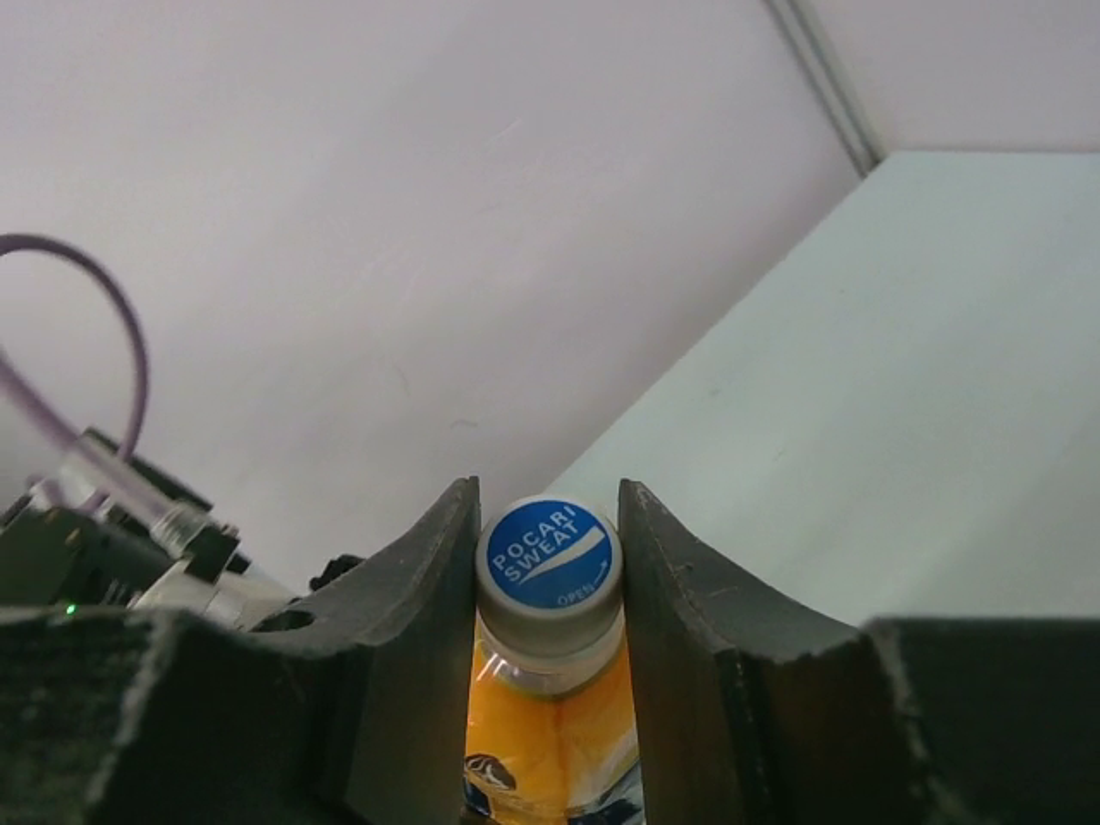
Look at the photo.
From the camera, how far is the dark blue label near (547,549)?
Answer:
13.1 cm
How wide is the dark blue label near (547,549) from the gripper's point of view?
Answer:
2.4 cm
